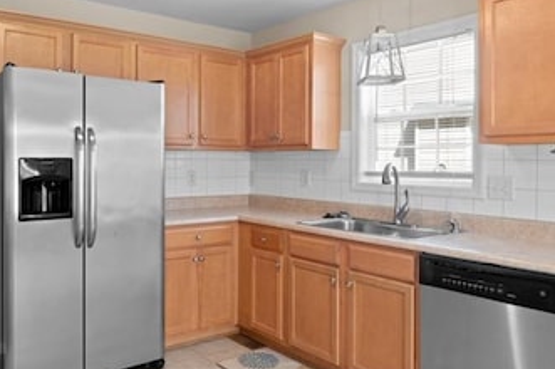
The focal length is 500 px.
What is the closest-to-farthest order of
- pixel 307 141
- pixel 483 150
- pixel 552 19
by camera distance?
pixel 552 19
pixel 483 150
pixel 307 141

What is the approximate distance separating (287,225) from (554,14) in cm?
183

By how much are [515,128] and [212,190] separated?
2.52 m

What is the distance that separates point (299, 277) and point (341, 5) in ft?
6.65

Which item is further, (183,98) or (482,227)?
(183,98)

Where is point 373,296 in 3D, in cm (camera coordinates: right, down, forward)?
(50, 60, 290)

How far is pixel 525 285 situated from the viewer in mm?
2301

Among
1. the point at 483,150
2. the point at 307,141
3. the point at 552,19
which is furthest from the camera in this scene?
the point at 307,141

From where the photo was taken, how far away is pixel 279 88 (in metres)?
3.94

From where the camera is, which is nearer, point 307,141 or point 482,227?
point 482,227

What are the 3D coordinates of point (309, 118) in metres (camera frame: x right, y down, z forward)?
(0.21, -0.49, 3.72)

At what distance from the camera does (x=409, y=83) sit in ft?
11.6

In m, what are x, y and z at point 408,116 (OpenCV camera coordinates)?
(0.86, -0.47, 3.54)

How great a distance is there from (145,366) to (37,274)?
937 mm

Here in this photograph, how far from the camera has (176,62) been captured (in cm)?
379

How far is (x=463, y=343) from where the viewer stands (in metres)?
2.53

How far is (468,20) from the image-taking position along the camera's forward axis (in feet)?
10.3

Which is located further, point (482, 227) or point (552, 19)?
point (482, 227)

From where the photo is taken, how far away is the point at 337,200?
153 inches

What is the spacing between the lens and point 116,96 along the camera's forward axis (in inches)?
113

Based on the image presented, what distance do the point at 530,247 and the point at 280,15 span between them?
8.29 ft

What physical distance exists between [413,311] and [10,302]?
209 cm

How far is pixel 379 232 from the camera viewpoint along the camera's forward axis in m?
3.52
